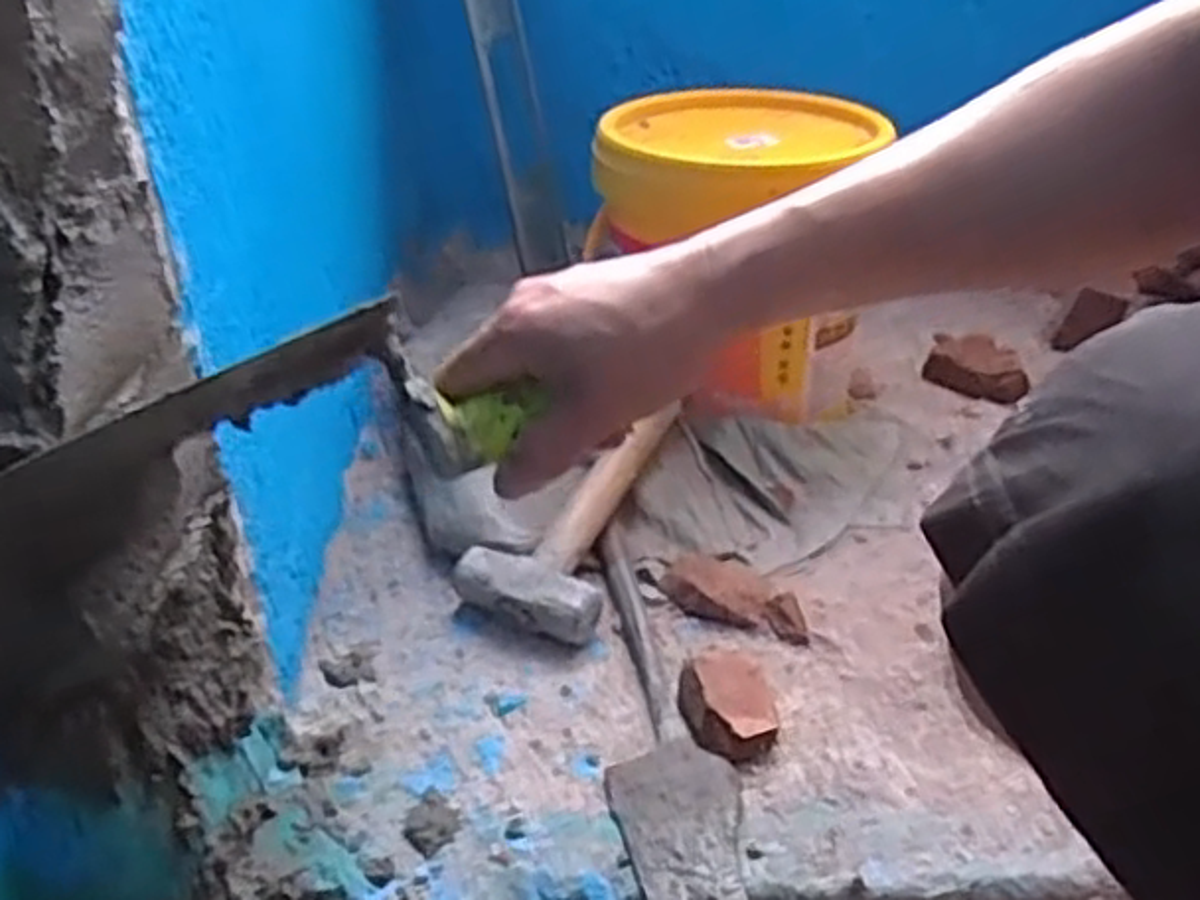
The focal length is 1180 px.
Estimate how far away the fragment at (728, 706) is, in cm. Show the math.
Endpoints: (732, 650), (733, 764)
Physical span ≈ 7.0 cm
Span in pixels = √((733 - 732)² + (764 - 650)²) = 114 px
Distance = focal length · physical span / span in pixels = 1180 · 7.0 / 114 = 72.5 cm
